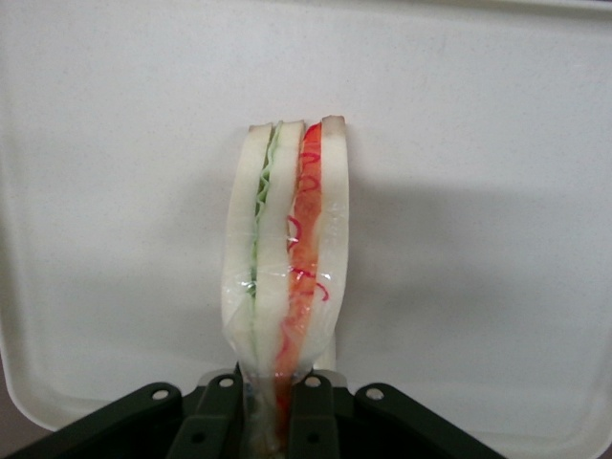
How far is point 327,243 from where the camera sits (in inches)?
5.44

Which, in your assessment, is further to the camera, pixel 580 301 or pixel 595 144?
pixel 580 301

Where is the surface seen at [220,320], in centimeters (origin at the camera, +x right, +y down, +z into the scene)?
(-5.3, 5.2, 22.4)

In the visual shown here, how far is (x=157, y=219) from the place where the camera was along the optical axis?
20.6cm

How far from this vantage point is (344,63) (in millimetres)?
180

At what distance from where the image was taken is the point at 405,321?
0.725ft

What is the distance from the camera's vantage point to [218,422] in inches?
3.62

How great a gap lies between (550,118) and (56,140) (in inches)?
10.00

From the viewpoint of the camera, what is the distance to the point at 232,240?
14.1cm

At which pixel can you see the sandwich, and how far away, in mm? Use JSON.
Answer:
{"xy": [288, 259], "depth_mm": 136}

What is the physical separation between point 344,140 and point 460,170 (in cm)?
7.0

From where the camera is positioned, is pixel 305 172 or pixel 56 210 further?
pixel 56 210

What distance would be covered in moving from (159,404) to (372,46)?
0.566 feet

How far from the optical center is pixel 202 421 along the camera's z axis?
93 millimetres

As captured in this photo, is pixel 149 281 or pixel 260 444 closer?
pixel 260 444

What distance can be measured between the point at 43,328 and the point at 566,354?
0.32 metres

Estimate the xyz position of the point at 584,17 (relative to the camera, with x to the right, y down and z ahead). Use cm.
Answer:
(12.7, -10.0, 17.1)

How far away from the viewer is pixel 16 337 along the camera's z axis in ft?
0.74
